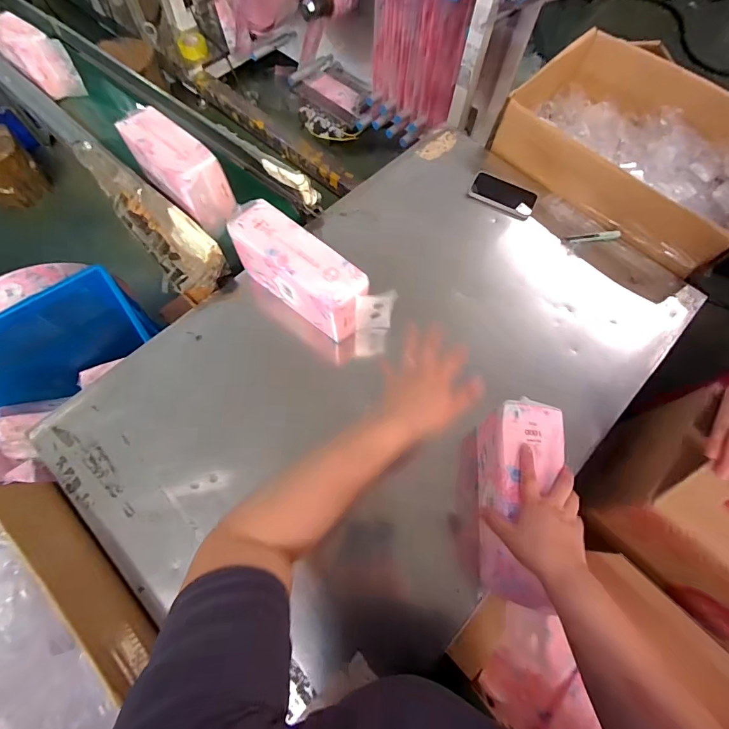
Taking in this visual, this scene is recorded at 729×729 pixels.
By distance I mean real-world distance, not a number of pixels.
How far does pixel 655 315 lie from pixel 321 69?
2085mm

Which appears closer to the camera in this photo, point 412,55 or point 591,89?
point 591,89

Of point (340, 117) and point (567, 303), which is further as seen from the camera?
point (340, 117)

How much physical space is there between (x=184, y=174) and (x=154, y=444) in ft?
1.60

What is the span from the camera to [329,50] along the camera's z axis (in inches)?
78.71

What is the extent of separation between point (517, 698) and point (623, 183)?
103.2 centimetres

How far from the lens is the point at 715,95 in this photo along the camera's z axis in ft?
3.04

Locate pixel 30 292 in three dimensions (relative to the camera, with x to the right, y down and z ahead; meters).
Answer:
(-1.026, -0.220, 1.152)

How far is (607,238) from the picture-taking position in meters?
0.82

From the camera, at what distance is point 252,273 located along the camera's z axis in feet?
2.46

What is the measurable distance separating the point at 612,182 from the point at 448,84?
96.3cm

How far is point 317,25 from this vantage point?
1725 mm

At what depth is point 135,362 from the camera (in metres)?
0.69

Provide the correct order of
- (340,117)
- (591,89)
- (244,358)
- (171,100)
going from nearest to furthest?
(244,358)
(171,100)
(591,89)
(340,117)

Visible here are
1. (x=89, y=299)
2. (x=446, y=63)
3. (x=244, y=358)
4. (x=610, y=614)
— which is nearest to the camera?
(x=610, y=614)

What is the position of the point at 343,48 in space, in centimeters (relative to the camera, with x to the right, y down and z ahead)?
(-10.9, -167.1, 197.9)

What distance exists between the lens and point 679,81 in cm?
96.8

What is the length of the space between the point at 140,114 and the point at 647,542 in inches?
47.93

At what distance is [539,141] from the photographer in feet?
2.78

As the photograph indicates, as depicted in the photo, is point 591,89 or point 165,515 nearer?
point 165,515

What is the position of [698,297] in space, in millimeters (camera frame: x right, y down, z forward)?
(716, -144, 803)

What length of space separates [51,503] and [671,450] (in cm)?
99.0

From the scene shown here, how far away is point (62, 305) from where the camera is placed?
120.9 cm
